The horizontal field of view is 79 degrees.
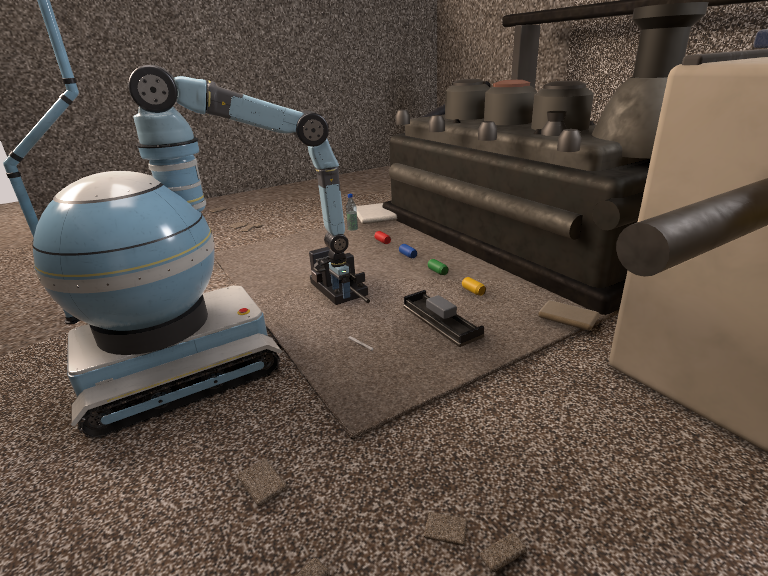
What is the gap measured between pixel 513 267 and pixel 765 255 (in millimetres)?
1230

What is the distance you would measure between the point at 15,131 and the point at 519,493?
393.7cm

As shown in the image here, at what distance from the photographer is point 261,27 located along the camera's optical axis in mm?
3823

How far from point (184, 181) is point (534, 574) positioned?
1.484 metres

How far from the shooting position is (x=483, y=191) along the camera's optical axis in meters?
2.380

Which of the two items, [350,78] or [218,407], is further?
[350,78]

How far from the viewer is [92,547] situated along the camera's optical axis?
1.151 m

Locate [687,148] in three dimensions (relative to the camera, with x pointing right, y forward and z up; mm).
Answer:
(825, 1258, 379)

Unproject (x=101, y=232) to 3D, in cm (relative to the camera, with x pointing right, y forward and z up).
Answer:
(-80.5, 131.9, 15.8)

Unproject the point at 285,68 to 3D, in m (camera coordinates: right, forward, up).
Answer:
(-0.859, 4.037, 1.915)

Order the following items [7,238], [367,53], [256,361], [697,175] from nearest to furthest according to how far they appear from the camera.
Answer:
[697,175]
[256,361]
[7,238]
[367,53]

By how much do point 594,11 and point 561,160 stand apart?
4.895 feet

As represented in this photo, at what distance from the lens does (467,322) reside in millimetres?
1903

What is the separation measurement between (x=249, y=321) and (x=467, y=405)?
2.762 feet

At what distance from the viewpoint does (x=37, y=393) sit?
5.627 feet

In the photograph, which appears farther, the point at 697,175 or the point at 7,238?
the point at 7,238

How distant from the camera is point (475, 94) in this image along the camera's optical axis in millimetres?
2755

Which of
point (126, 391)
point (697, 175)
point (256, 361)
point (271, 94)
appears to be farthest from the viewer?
point (271, 94)

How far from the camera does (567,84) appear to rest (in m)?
2.217

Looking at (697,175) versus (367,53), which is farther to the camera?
(367,53)

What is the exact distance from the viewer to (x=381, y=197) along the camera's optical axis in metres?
3.849

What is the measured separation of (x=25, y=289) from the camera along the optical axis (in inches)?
100.28

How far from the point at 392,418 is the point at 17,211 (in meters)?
4.209
